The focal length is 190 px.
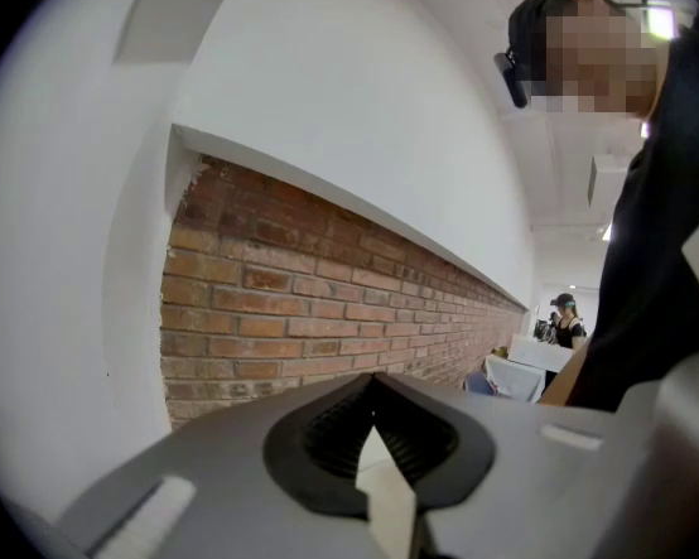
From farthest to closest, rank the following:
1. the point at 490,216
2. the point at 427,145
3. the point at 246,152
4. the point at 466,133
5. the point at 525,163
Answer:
the point at 525,163 → the point at 490,216 → the point at 466,133 → the point at 427,145 → the point at 246,152

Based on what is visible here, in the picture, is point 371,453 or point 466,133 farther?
point 466,133

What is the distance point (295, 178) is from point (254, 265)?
0.730ft

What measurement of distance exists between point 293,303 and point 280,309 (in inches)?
1.47

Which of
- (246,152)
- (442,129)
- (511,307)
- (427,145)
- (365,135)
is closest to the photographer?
(246,152)

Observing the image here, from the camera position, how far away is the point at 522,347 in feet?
4.546

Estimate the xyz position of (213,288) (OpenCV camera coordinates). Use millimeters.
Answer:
(-310, 19, 390)

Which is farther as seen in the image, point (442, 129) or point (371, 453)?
point (442, 129)

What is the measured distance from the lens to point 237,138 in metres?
0.259

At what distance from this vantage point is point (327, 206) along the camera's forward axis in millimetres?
530

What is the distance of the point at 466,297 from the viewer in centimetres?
112.7

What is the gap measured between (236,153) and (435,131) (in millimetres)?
670

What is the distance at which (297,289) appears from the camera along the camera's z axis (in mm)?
502

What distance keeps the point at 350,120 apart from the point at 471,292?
4.105 ft

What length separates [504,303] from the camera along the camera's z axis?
1.858 m

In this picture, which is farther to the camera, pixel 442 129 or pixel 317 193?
pixel 442 129

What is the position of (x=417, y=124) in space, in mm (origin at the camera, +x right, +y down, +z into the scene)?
(212, -514, 502)

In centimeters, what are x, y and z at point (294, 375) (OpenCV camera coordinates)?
(-16.1, 27.5, 50.8)

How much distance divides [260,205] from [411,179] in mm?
419

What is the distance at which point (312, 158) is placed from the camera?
337 mm

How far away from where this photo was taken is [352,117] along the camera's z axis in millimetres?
374

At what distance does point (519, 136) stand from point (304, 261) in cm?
248.9

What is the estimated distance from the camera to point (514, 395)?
4.101 feet
